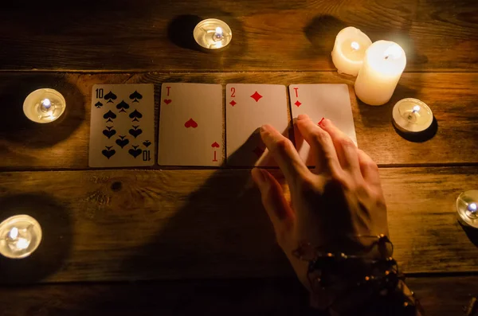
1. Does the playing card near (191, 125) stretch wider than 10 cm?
No.
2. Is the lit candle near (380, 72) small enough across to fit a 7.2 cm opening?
Yes.
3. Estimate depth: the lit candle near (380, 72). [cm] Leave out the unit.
59.2
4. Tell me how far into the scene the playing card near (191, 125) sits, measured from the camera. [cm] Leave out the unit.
61.1
